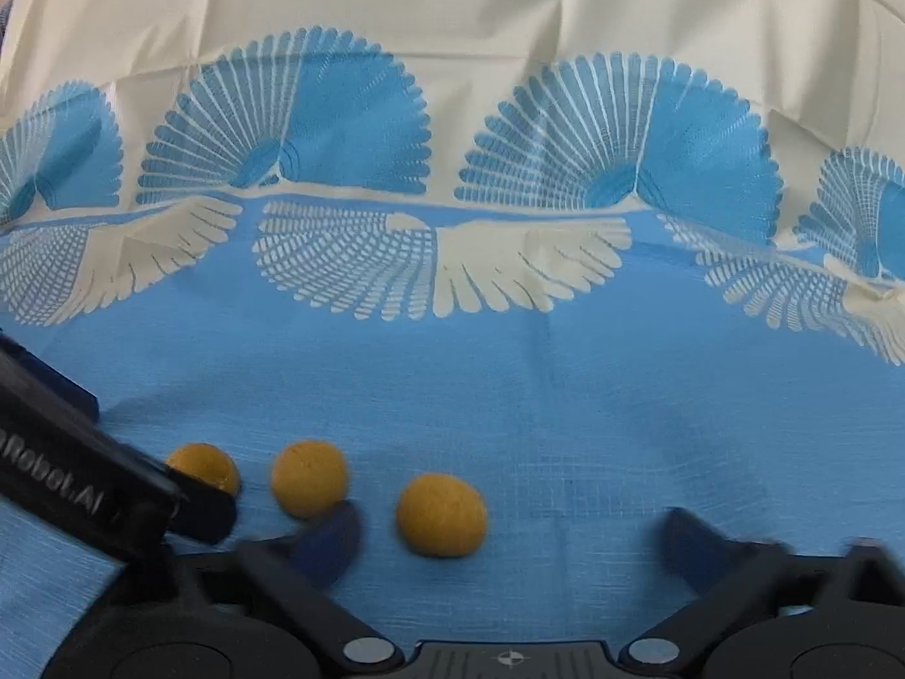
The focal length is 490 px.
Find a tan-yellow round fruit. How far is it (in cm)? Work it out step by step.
Position in the image: (440, 516)
Edges: (396, 515), (487, 515)
Span in pixels = 487 − 396 = 91 px
Real span ≈ 2.7 cm
Depth = focal length × real span ÷ span in pixels = 490 × 2.7 ÷ 91 = 14.5 cm
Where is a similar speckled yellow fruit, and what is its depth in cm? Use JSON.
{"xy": [199, 460], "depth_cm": 13.5}
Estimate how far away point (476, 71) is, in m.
0.313
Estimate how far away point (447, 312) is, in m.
0.235
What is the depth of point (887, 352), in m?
0.248
